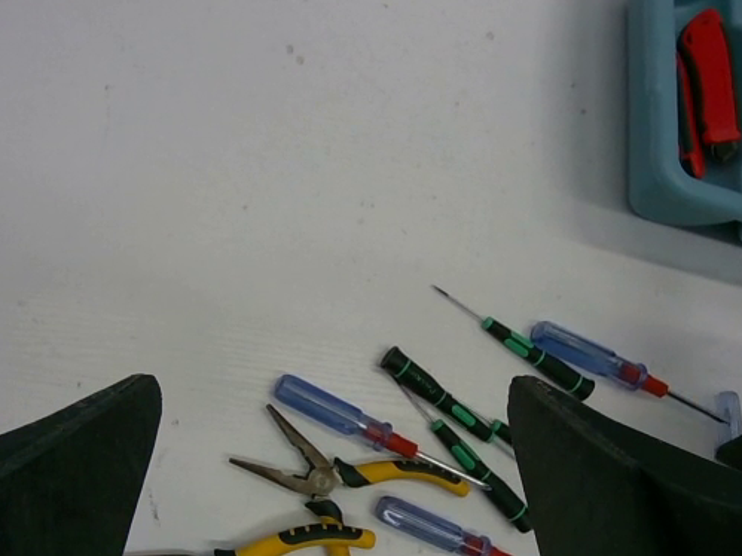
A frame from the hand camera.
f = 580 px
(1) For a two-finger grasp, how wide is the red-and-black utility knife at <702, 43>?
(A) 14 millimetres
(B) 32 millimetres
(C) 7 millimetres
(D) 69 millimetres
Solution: (B) 32 millimetres
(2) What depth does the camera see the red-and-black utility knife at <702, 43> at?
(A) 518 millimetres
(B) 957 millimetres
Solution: (A) 518 millimetres
